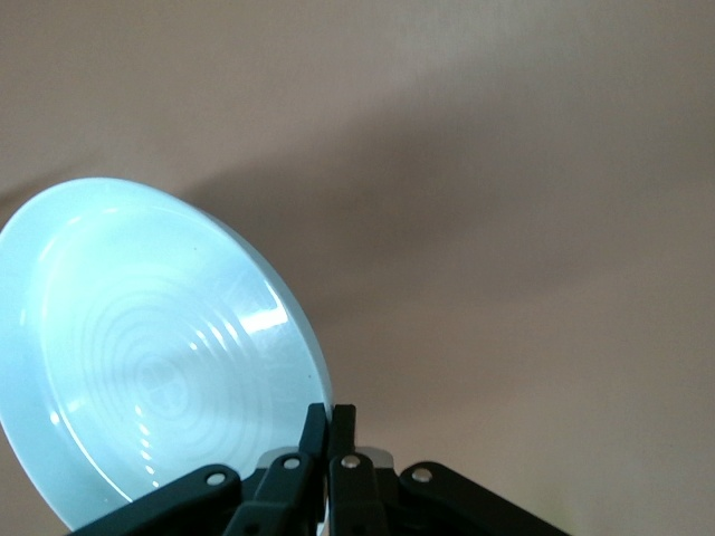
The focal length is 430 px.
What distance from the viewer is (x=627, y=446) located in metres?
0.425

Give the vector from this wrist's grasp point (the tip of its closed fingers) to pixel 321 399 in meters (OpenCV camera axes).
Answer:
(-0.004, -0.009, 0.004)

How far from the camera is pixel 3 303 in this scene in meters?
0.187

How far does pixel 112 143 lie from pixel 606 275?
16.96 inches

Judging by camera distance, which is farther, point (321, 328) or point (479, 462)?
point (479, 462)

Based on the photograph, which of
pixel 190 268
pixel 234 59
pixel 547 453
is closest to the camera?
pixel 190 268

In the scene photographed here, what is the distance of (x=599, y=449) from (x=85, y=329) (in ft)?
1.511

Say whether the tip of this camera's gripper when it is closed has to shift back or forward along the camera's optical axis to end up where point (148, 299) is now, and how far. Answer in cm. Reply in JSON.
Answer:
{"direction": "forward", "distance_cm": 1.9}

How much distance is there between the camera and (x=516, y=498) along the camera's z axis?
46.8cm

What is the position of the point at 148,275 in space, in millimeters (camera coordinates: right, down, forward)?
(-88, 2, 179)

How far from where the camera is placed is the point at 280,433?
181mm

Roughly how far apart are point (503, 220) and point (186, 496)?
12.22 inches

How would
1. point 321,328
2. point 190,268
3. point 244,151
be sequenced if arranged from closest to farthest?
point 190,268 → point 244,151 → point 321,328

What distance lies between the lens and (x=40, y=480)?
7.87 inches

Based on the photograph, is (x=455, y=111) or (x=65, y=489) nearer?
(x=65, y=489)

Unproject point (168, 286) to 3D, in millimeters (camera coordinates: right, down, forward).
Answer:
(-79, 7, 178)

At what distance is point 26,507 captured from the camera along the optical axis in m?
0.561

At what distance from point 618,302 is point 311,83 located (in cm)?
31.2

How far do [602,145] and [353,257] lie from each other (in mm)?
213

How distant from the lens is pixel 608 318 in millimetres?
376

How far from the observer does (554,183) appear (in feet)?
1.105

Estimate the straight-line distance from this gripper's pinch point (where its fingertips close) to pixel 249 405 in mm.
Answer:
42

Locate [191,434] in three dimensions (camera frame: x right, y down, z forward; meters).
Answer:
(-0.077, 0.075, 0.195)

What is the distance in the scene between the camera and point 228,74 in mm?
332

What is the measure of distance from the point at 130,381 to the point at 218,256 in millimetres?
82

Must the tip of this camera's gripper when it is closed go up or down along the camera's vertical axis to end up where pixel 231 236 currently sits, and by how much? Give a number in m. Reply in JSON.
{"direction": "up", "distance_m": 0.072}
